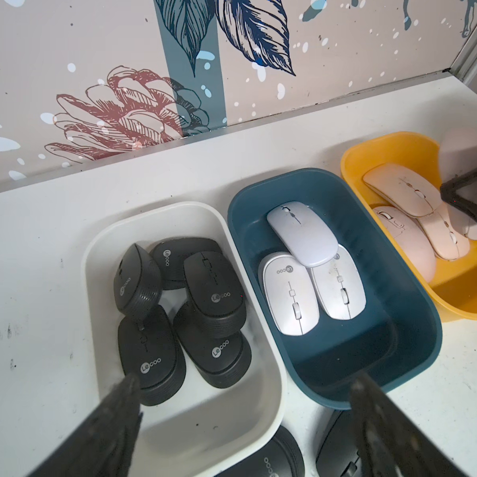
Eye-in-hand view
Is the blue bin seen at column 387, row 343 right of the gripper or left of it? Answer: Right
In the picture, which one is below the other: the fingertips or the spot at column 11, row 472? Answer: The spot at column 11, row 472
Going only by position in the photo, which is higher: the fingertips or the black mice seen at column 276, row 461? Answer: The fingertips
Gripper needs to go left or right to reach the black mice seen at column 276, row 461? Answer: Right
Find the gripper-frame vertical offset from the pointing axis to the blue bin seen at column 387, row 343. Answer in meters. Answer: Down 0.160 meters
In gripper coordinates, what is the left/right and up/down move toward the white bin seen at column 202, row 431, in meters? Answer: Left 0.042 meters; down 0.199 meters
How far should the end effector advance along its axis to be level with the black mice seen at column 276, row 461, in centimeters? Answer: About 6.3 centimeters
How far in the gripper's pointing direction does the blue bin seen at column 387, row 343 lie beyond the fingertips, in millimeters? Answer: About 161 millimeters
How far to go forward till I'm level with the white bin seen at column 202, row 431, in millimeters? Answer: About 93 millimeters
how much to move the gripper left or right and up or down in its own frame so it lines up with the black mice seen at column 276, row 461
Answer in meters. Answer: Right 0.029 meters; down 0.187 meters
